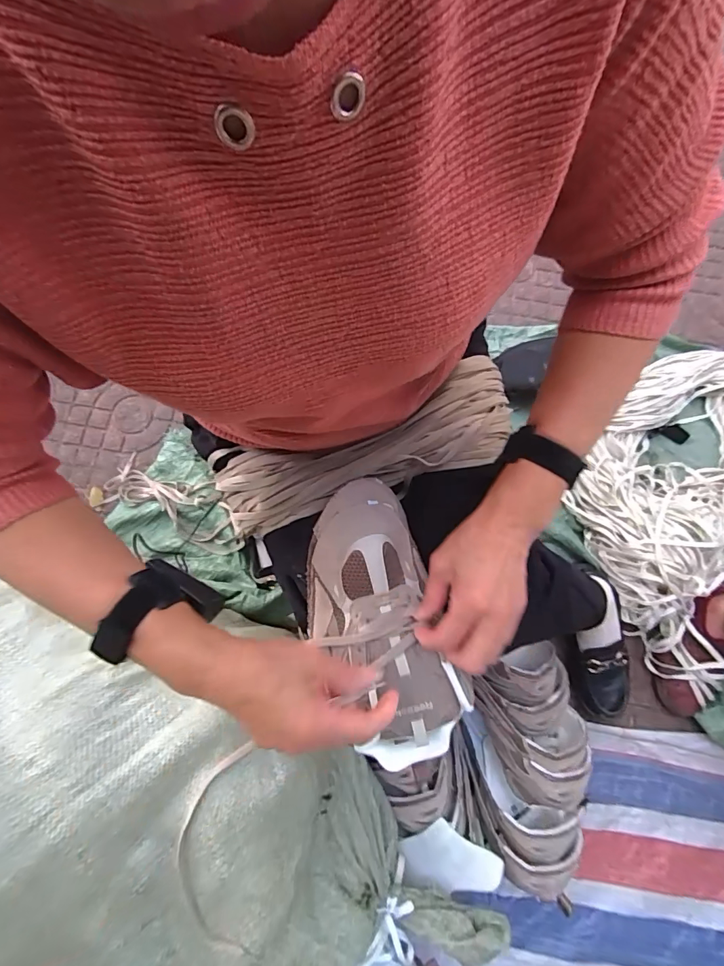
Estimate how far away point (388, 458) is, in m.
0.439
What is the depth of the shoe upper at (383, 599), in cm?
41.9
